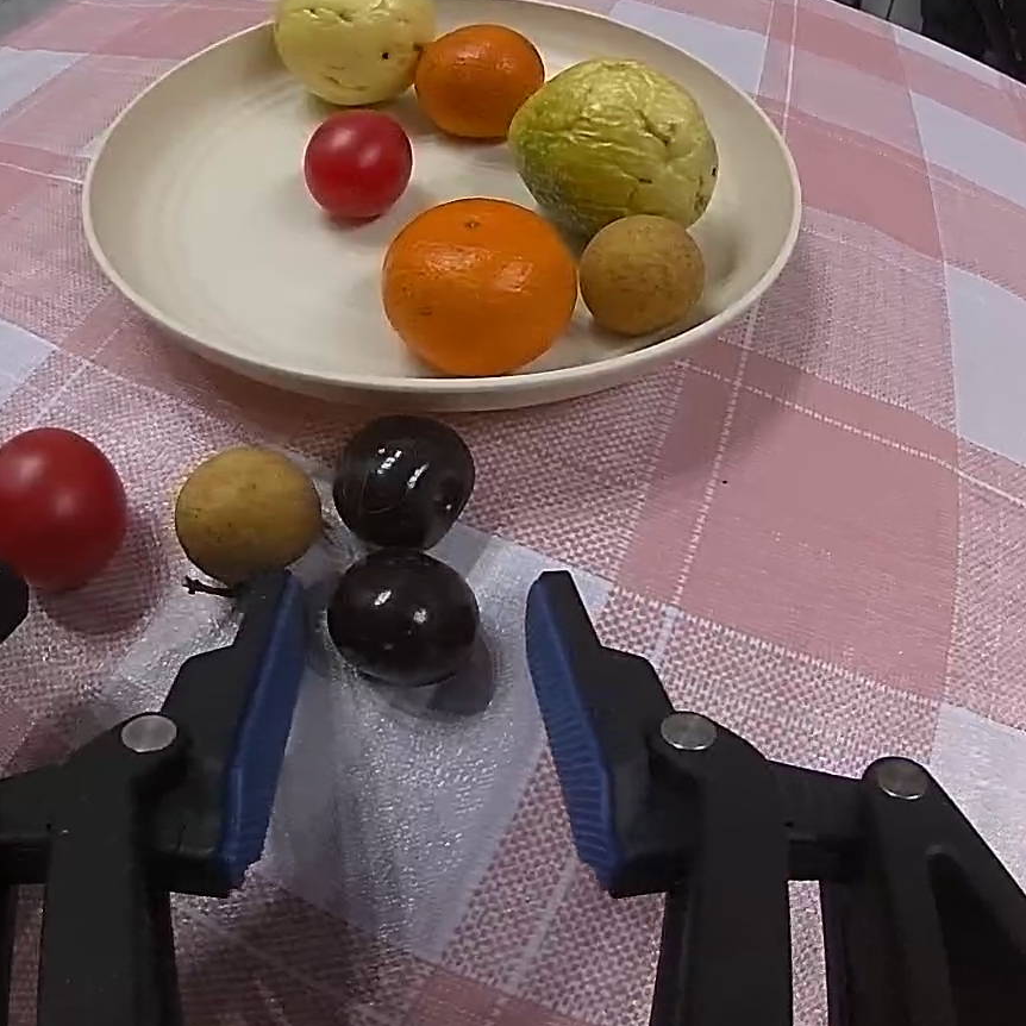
Which way would a fan aimed from the small tomato located at (360,163) at the green-yellow wrinkled fruit located at (615,145) push the air, left or right as seen by the camera? Answer: right
Which side of the green-yellow wrinkled fruit located at (615,145), left or right in the camera view, faces away from the small tomato located at (360,163)? Answer: right
The cream plate located at (191,214) gets reached by a sideways scan starting at the image centre if the scan goes which way, left or right? Answer: left
If the small tomato located at (360,163) were picked up and set down right beside the brown longan, would it have moved mostly away from the camera or toward the camera? Answer: toward the camera
In a selfie-style mirrored version of this photo, is the brown longan on the left side? Answer: no
